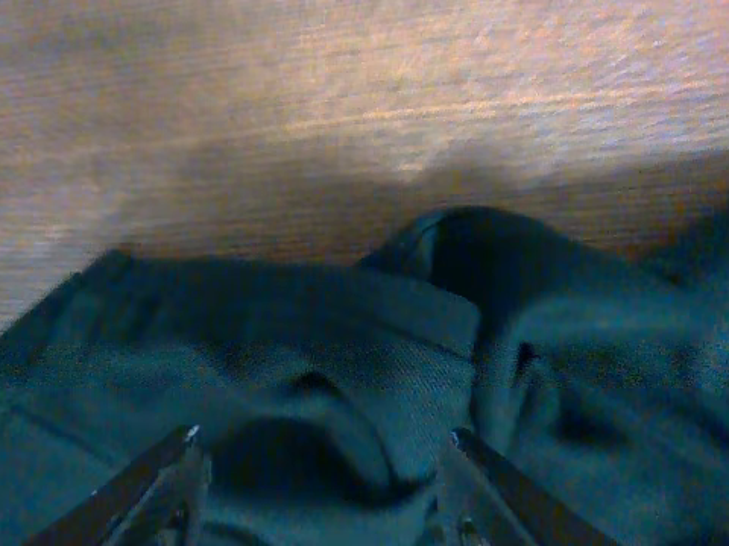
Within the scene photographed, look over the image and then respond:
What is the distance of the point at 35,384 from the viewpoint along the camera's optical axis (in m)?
0.151

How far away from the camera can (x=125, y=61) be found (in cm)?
15.6

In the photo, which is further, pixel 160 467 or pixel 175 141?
pixel 175 141

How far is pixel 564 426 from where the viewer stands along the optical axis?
156 millimetres

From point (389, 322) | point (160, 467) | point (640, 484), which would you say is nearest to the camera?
point (160, 467)

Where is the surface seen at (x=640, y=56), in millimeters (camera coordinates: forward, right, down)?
(157, 84, -66)

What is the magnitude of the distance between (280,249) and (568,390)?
0.101m

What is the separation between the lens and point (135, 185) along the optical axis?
0.163 meters

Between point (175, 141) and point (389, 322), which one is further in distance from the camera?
point (175, 141)

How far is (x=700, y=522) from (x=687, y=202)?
98 mm

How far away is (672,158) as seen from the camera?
162 mm

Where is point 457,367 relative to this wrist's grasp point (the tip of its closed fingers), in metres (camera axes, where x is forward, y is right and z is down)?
(0.036, 0.033, -0.010)

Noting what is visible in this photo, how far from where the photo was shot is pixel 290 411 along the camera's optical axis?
0.464ft

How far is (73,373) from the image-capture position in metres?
0.149

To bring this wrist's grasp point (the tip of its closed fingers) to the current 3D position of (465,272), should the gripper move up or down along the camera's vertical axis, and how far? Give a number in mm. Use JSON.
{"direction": "up", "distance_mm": 35}

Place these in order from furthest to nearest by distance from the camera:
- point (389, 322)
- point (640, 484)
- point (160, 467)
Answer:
point (640, 484) > point (389, 322) > point (160, 467)

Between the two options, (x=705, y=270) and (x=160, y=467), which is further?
(x=705, y=270)

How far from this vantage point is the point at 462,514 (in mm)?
85

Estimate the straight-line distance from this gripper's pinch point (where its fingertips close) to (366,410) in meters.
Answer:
0.037

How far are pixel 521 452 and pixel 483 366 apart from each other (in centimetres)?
3.8

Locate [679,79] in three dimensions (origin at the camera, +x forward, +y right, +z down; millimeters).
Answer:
(158, 96, -59)

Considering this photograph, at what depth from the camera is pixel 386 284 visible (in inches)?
5.41

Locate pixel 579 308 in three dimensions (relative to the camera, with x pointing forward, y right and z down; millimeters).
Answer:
(135, 56, 9)

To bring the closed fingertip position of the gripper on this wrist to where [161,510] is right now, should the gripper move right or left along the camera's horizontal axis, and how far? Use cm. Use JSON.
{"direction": "left", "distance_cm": 2.2}

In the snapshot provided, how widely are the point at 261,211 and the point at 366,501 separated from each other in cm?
9.6

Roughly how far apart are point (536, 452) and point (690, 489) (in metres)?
0.045

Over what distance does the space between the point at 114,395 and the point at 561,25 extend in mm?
181
